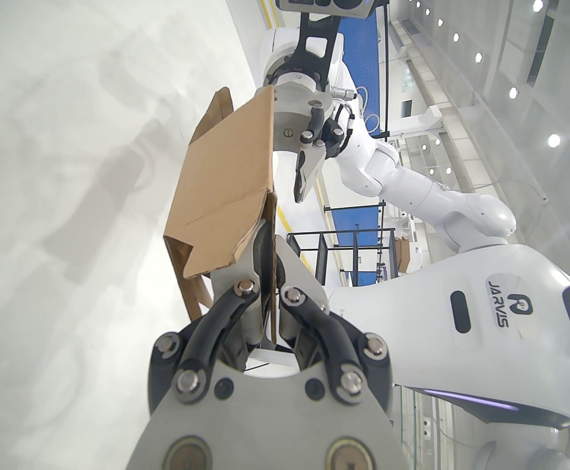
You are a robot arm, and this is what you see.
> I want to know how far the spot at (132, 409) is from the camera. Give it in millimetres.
226 millimeters
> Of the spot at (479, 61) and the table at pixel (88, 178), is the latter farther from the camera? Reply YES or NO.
NO
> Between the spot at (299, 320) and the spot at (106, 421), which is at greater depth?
The spot at (106, 421)
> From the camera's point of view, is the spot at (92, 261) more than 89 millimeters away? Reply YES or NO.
YES
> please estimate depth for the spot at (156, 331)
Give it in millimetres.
265 millimeters
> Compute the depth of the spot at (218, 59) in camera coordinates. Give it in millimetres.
397 millimeters
